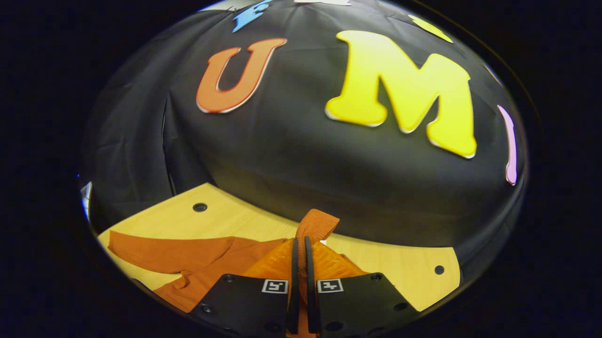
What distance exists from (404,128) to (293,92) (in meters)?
0.25

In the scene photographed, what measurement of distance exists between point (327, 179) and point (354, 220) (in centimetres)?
16.3

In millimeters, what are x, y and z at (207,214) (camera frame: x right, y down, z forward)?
(-305, 155, 406)

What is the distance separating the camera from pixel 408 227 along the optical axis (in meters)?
0.33

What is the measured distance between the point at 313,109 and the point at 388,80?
183mm

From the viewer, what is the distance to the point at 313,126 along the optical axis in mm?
304

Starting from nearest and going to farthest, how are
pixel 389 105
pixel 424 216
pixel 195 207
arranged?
pixel 389 105 → pixel 424 216 → pixel 195 207

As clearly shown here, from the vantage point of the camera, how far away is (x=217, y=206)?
1.502 ft

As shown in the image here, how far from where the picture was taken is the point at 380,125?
256 mm

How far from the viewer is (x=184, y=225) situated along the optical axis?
326 millimetres

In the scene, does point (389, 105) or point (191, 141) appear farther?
point (191, 141)

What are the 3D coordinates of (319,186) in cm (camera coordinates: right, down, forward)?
(4.2, 3.6, 35.7)

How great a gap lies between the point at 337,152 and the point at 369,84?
0.18m

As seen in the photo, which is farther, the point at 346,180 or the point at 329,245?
the point at 329,245

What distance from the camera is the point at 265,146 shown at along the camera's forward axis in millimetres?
358

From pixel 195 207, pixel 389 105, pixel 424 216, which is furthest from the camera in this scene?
pixel 195 207

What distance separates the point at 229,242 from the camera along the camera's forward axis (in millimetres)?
322

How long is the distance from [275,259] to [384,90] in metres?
0.34

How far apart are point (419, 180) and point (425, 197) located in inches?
2.37

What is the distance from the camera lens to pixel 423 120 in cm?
21.6

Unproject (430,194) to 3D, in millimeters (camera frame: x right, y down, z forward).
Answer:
(309, 60, 263)

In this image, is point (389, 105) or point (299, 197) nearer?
point (389, 105)

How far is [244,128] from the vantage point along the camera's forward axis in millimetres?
356
